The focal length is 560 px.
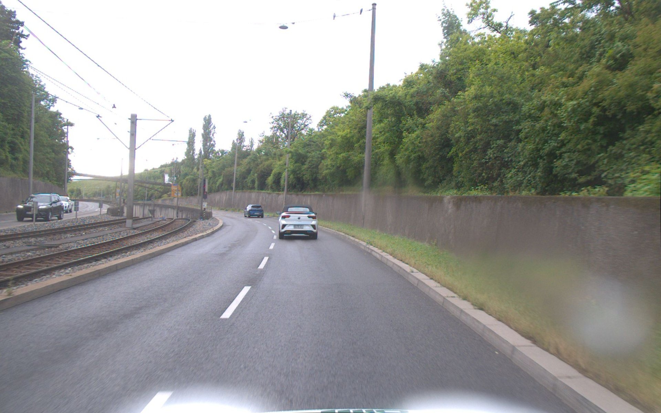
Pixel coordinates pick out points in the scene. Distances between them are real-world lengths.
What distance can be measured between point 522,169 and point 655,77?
17.4ft

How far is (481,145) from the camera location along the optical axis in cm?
1510

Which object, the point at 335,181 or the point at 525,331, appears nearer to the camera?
the point at 525,331

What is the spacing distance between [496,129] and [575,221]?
7.48 meters

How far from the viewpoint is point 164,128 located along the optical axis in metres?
33.4

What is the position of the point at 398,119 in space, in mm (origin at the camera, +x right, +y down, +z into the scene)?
(3132, -3965, 27670)

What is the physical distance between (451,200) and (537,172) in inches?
111

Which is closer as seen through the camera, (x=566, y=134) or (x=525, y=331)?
(x=525, y=331)

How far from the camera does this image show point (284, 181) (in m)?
67.9

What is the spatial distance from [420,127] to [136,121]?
60.4 ft

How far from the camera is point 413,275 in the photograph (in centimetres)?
1138

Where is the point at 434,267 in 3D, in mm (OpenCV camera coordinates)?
(1957, 1215, 11048)

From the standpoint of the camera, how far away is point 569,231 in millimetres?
7975

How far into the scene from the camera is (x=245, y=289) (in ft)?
32.9

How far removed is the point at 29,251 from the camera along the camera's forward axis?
1735cm

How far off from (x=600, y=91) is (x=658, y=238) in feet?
14.7

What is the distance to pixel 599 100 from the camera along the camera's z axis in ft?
32.2

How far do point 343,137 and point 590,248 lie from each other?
3521 centimetres

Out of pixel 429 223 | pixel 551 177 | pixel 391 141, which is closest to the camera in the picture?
pixel 551 177

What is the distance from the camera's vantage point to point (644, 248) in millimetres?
6169

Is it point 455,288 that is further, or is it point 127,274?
point 127,274

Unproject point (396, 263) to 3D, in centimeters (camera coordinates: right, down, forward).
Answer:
(147, 141, 1356)

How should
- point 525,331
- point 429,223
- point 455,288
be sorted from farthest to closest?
point 429,223 > point 455,288 > point 525,331
